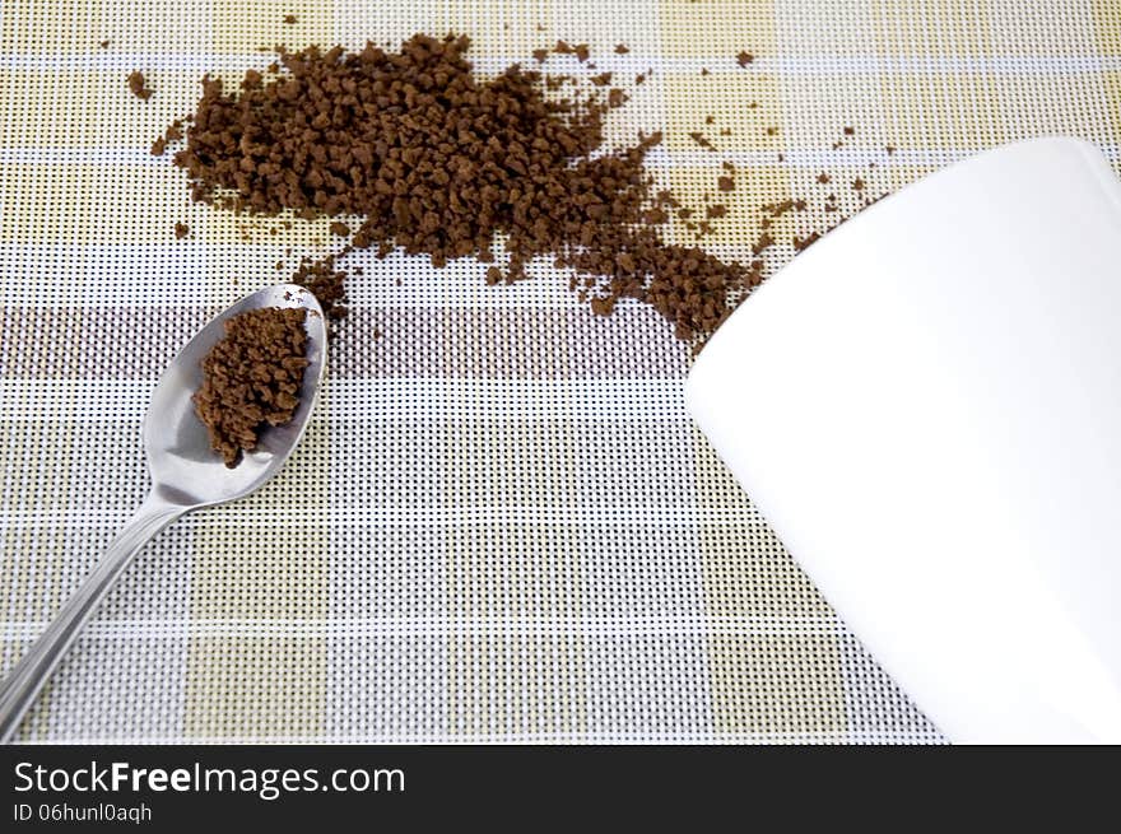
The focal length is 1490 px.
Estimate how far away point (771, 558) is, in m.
0.284
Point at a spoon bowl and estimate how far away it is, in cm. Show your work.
Pixel: (191, 437)
Opposite edges: (168, 498), (308, 292)
Size in the image = √((308 - 168)² + (498 - 292)²) = 249 px
Actual size ≈ 4.7 cm
Depth = focal length · actual size / size in the image = 1490 · 4.7 / 249 = 28.1 cm
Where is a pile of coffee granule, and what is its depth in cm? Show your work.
Pixel: (455, 172)
Opposite edges: (200, 101), (761, 269)
Size in the image = √((761 - 200)² + (269 - 101)²) = 586 px
Actual size ≈ 11.5 cm
Depth = focal length · actual size / size in the image = 1490 · 11.5 / 586 = 29.2 cm
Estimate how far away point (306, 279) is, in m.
0.292
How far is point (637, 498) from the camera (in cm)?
28.6
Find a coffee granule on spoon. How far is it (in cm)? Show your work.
Pixel: (252, 378)
Opposite edges: (218, 452), (284, 308)
Size in the image = √((284 - 218)² + (452 - 308)²) = 158 px
Actual size ≈ 3.0 cm
Depth = focal length · actual size / size in the image = 1490 · 3.0 / 158 = 28.3 cm
